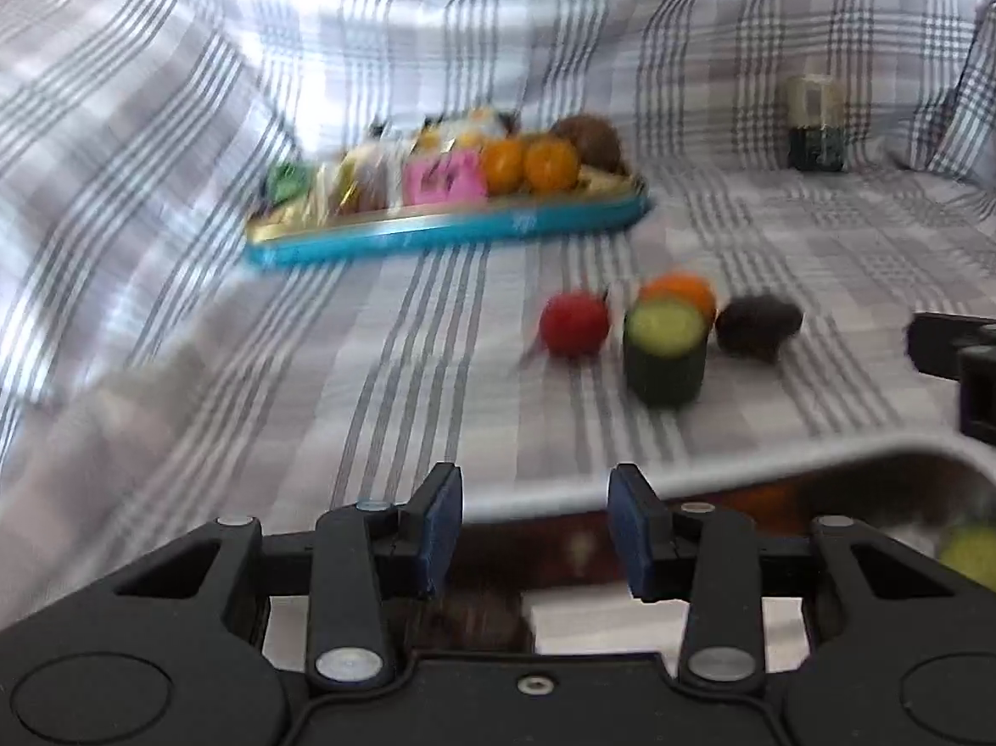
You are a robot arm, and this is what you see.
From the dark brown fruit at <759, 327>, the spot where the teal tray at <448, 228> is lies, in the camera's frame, 16.7 cm to the left, 6.9 cm up and 14.0 cm forward.
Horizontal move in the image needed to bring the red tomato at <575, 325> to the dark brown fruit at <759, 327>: right.
